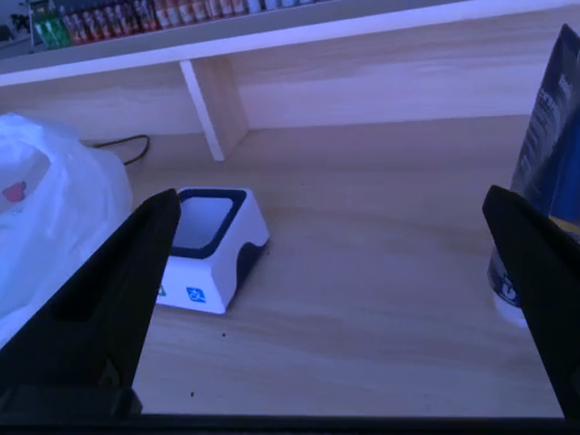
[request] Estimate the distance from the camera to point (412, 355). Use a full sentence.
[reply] The camera sees point (412, 355) at a depth of 28.8 cm.
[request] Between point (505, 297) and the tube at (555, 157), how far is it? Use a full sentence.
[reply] The distance of the tube at (555, 157) from point (505, 297) is about 11.5 cm.
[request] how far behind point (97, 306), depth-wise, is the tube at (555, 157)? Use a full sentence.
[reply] The depth of the tube at (555, 157) exceeds that of point (97, 306) by 13.6 cm.
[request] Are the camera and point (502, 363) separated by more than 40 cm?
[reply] no
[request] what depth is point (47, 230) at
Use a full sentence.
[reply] The distance between the camera and point (47, 230) comes out to 38.4 cm.
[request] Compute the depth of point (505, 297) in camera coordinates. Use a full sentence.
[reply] In camera coordinates, point (505, 297) has a depth of 28.4 cm.
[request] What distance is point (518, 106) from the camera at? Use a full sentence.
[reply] Measured from the camera, point (518, 106) is 50.2 cm away.
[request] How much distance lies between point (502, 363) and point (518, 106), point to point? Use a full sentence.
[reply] From point (502, 363) to point (518, 106) it is 37.0 cm.
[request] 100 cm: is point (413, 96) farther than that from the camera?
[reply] no
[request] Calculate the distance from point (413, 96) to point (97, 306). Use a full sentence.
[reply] Measured point to point, point (413, 96) and point (97, 306) are 53.8 cm apart.
